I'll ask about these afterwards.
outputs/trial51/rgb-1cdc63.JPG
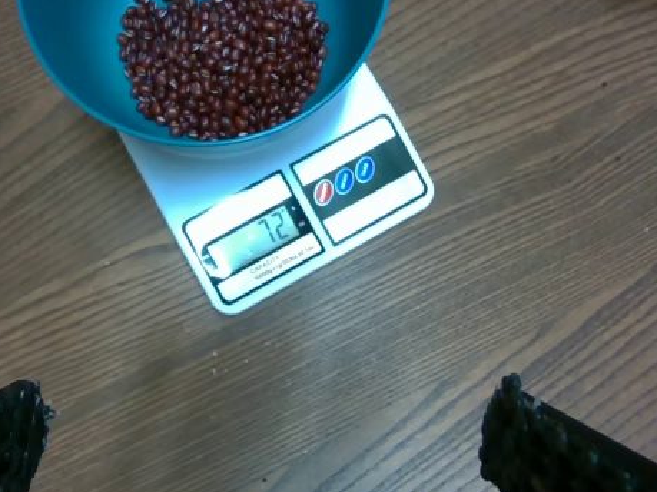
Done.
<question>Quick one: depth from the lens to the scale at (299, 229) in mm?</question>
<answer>277 mm.</answer>
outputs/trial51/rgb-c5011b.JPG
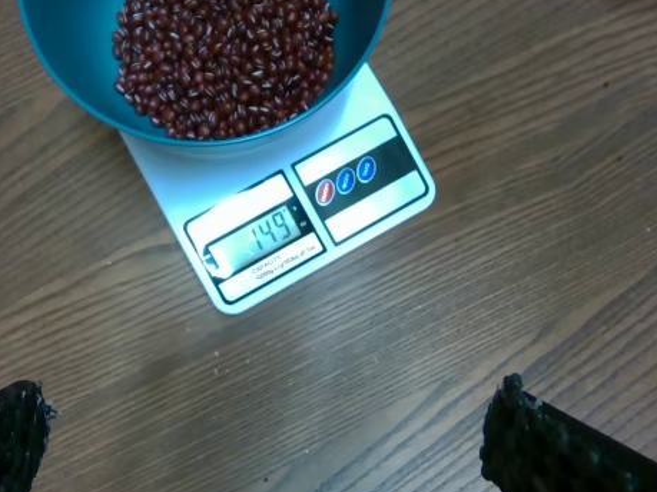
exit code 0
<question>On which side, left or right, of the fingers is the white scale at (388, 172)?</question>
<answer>Right.</answer>
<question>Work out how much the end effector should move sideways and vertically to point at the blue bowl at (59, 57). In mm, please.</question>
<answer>Left: 97 mm, up: 56 mm.</answer>
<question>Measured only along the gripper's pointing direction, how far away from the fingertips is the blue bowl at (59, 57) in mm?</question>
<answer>156 mm.</answer>
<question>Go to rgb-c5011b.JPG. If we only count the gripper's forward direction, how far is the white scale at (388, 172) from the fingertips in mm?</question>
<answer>201 mm.</answer>
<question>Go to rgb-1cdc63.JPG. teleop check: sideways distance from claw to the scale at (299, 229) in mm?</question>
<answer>Right: 16 mm.</answer>
